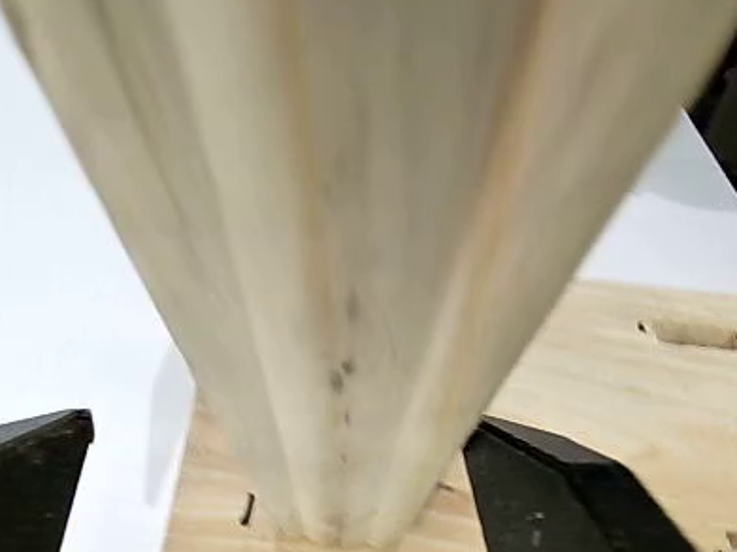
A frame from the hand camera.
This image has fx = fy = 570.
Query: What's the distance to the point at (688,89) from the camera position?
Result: about 0.053 metres
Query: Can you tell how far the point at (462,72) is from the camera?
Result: about 0.040 metres
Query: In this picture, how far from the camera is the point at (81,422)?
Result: about 0.088 metres
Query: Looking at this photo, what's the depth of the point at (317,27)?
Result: about 0.040 metres
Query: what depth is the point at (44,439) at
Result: about 0.075 metres
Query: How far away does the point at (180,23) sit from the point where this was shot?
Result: about 0.039 metres
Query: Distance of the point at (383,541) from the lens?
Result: about 0.147 metres
